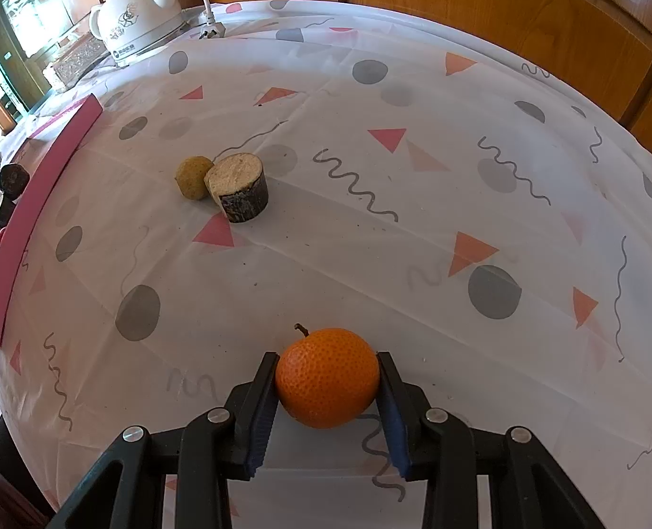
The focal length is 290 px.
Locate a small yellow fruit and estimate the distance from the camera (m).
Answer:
(193, 177), 0.150 m

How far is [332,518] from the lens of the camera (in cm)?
8.9

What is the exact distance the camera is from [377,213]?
0.156 metres

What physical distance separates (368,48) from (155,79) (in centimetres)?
24.4

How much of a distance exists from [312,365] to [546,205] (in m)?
0.183

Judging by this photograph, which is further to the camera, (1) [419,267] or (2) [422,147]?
(2) [422,147]

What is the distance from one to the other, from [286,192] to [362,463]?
0.145 meters

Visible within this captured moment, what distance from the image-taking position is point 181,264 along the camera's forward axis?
0.478 feet

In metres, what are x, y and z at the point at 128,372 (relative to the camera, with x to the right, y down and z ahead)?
(-0.103, 0.055, 0.119)

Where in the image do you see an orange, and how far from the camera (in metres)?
[328,376], 0.091 metres

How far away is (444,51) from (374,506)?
30.3 centimetres

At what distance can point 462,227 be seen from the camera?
15.0 centimetres

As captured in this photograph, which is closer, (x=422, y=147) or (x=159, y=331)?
(x=159, y=331)

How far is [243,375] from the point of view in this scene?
12.0 centimetres

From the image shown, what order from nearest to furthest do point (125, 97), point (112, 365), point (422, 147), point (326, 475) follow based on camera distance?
1. point (326, 475)
2. point (112, 365)
3. point (422, 147)
4. point (125, 97)

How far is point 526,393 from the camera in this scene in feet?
0.355

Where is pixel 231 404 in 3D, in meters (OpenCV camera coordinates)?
(-0.030, 0.044, 0.082)

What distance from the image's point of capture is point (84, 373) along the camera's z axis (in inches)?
4.60

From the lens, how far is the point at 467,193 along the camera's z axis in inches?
6.30
